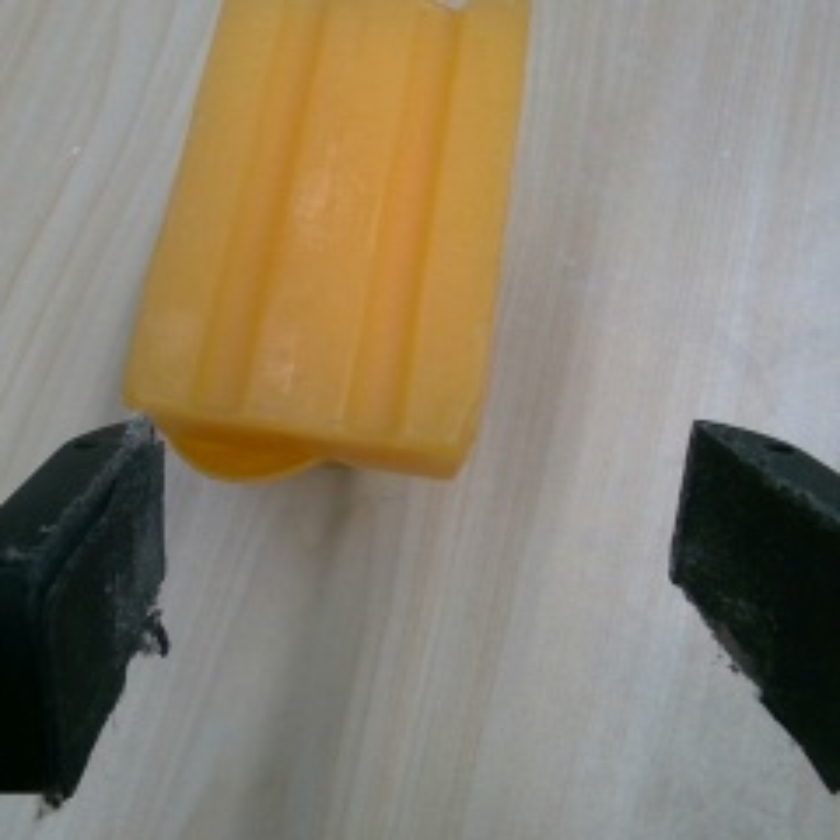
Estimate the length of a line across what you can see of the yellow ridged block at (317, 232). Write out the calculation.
True span: about 6.9 cm
Endpoints: (168, 214), (498, 254)
Apparent span = sqrt((498 - 168)^2 + (254 - 214)^2) = 332 px
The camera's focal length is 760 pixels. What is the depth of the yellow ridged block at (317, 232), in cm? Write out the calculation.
Depth = focal length * true span / apparent span = 760 * 6.9 / 332 = 15.8 cm
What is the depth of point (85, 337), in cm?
24.9
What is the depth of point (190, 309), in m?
0.153
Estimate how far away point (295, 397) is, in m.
0.147
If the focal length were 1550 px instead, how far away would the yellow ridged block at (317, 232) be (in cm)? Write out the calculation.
Depth = focal length * true span / apparent span = 1550 * 6.9 / 332 = 32.2 cm
